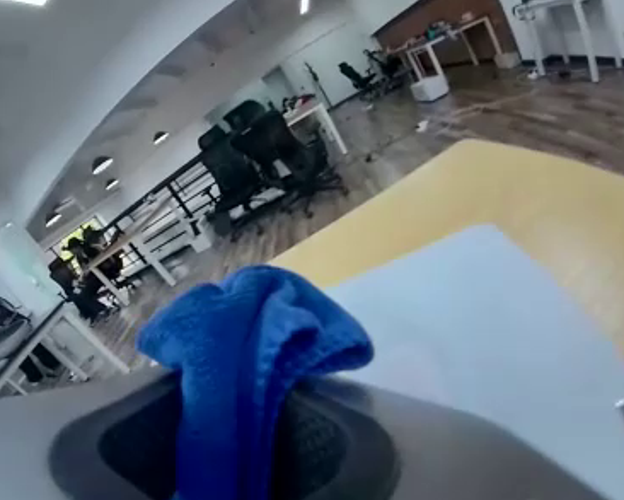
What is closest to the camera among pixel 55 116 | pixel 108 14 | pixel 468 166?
pixel 468 166

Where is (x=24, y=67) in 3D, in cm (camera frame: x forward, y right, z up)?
(155.2, -370.4, 256.4)

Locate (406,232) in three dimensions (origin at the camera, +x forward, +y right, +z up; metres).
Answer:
(0.325, 0.118, 0.020)

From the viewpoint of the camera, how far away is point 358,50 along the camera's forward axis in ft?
14.51

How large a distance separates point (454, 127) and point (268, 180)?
6.117ft

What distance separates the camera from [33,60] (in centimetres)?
155.9

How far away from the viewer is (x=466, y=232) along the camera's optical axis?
27.6cm

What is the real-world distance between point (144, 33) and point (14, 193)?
3796 mm

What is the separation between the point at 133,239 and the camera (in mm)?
2157

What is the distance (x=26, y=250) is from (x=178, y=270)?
3.52 metres

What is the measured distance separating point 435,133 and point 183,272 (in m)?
3.06

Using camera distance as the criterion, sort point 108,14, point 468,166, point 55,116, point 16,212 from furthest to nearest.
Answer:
point 16,212 → point 55,116 → point 108,14 → point 468,166

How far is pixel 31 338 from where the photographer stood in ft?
2.99

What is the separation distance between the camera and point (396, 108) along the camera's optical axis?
3.87m

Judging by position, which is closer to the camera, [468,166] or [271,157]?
[468,166]

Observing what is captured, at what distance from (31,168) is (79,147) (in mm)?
1258

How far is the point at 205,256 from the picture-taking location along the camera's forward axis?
2738 millimetres

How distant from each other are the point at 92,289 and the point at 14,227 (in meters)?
2.52

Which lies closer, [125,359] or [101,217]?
[125,359]

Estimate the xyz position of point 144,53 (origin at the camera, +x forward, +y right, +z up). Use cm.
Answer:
(199.0, -174.0, 224.7)

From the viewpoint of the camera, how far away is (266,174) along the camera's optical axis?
2141mm

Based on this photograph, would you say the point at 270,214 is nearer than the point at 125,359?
No

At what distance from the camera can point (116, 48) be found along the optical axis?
188.4 cm
